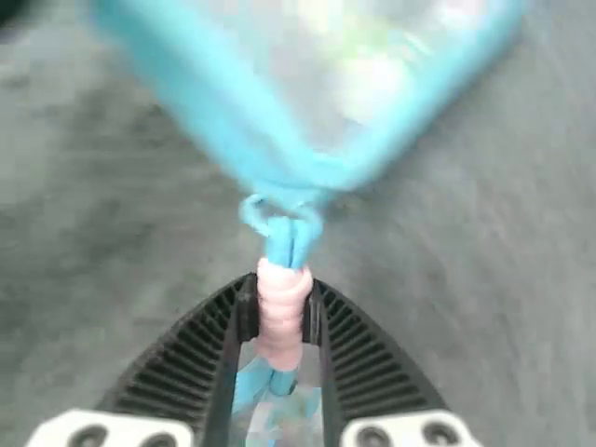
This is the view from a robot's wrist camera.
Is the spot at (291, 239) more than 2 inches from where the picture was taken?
yep
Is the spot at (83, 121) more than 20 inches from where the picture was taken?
nope
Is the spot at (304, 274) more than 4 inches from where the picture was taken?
yep
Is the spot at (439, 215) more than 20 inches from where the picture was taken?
nope
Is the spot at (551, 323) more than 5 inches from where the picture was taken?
yep
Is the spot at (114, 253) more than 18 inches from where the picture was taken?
nope
